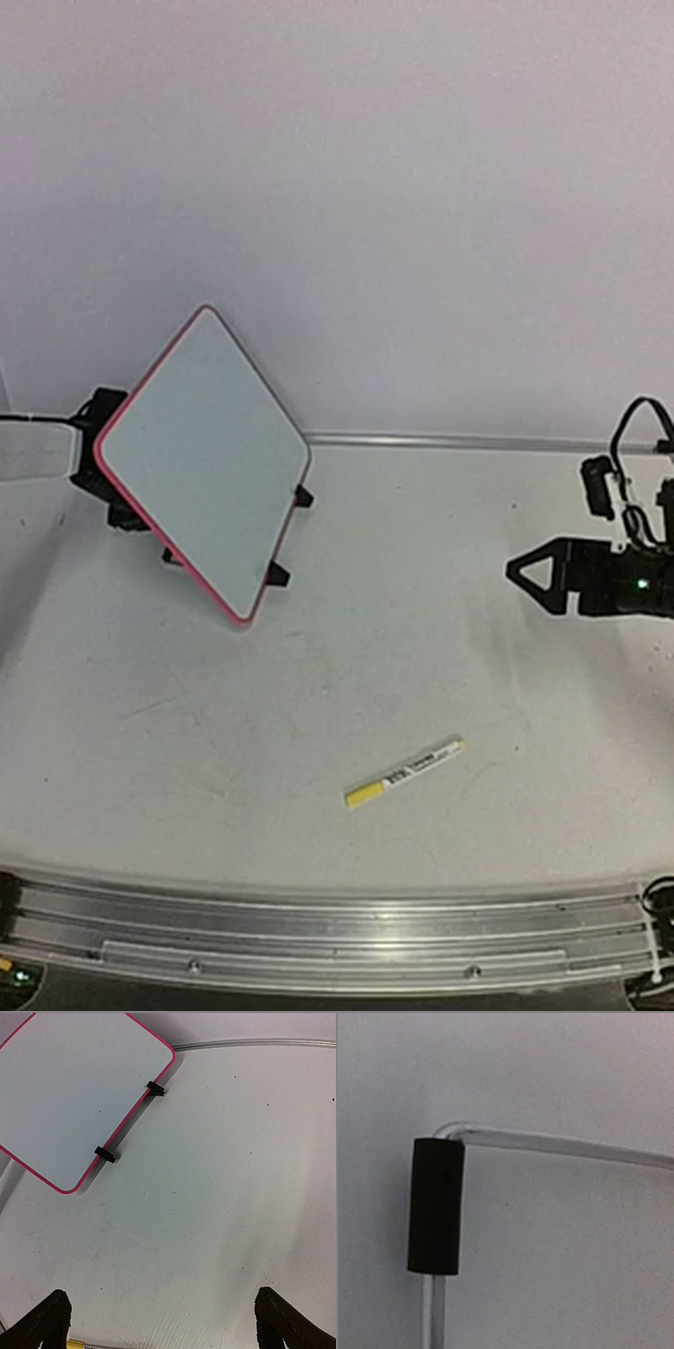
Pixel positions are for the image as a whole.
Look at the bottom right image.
Query: Estimate the actual length of the black sleeve @ [436, 1204].
Result: Roughly 1.1 inches
Query: Could you tell me the width of the black sleeve @ [436, 1204]?
Result: Roughly 0.4 inches
